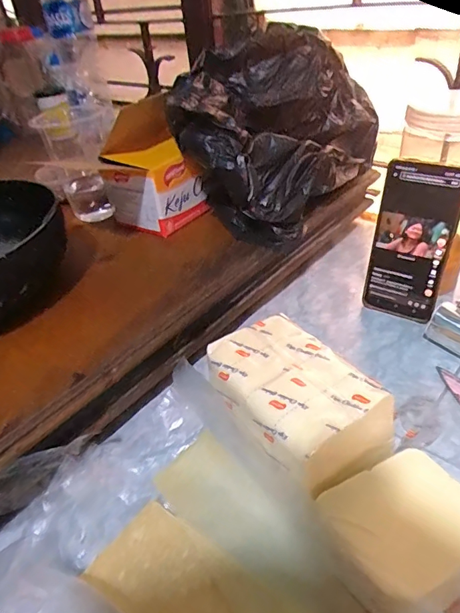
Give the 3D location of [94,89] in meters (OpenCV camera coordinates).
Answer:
(-0.280, -0.448, 0.924)

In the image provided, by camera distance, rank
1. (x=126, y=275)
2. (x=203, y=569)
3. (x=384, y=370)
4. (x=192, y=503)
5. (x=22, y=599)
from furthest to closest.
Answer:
(x=126, y=275), (x=384, y=370), (x=192, y=503), (x=203, y=569), (x=22, y=599)

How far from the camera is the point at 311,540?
29.4 cm

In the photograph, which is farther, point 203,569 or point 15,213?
point 15,213

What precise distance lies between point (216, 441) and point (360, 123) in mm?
435

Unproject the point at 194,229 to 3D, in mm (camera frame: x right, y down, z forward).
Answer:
(-45, -99, 575)

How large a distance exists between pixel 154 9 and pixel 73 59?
0.633 ft

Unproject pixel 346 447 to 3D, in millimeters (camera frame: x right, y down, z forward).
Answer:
(82, 99, 315)

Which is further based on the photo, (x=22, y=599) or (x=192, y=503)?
(x=192, y=503)

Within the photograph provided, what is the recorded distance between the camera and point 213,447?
0.371 m

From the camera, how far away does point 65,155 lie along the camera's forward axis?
0.639 meters

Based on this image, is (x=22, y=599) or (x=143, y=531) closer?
(x=22, y=599)

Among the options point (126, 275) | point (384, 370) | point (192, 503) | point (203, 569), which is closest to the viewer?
point (203, 569)

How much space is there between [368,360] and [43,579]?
1.105 ft

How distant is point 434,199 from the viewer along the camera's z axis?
516 mm

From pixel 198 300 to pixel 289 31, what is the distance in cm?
34.1

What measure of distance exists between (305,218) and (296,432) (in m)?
0.290

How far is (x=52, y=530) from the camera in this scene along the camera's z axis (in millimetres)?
326

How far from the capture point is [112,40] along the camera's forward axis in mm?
895

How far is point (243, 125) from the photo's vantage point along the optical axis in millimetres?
528

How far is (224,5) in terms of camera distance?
2.278 feet

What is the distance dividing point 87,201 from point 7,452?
39.0 cm

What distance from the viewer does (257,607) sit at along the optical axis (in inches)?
11.08
